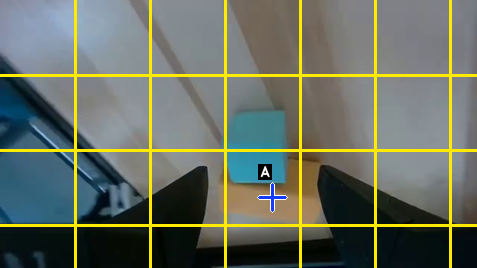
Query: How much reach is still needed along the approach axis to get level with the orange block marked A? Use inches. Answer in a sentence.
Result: Along the tool axis, the orange block marked A sits beyond the tool tip by 0.7 inches.
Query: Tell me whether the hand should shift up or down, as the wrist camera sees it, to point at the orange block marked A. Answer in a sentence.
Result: To point right at the orange block marked A, the image-frame shift for the gripper is down.
